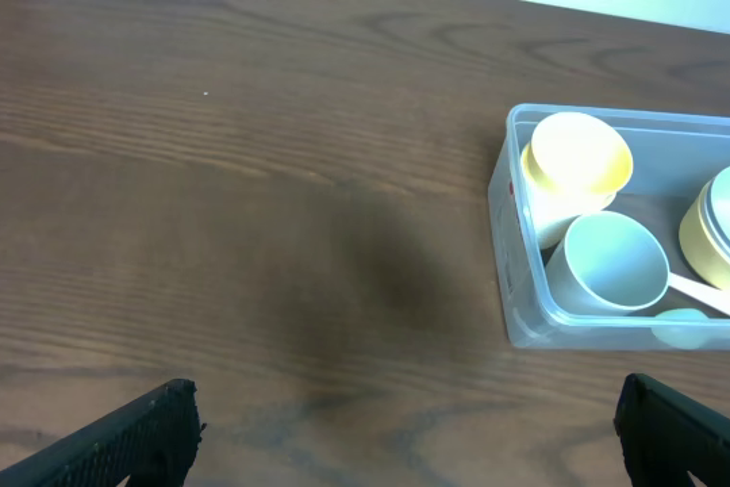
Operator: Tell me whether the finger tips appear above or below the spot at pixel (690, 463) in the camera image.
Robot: Above.
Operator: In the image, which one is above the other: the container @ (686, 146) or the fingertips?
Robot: The container @ (686, 146).
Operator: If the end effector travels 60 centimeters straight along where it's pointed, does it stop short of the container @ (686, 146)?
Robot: No.
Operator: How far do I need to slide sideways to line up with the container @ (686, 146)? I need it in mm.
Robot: 255 millimeters to the right.
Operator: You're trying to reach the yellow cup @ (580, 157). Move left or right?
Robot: Right.
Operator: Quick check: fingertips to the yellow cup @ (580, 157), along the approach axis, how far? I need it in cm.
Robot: 25.8 centimeters.
